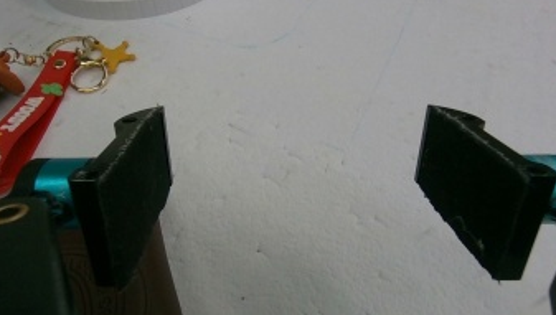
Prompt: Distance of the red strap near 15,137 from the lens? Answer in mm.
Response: 178 millimetres.

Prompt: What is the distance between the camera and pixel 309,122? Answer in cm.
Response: 20.3 centimetres.

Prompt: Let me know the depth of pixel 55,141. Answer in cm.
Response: 19.2 centimetres.

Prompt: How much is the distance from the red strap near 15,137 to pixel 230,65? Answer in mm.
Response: 127 millimetres.

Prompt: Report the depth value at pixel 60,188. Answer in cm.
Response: 7.7 centimetres.

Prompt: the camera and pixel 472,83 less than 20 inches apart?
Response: Yes.

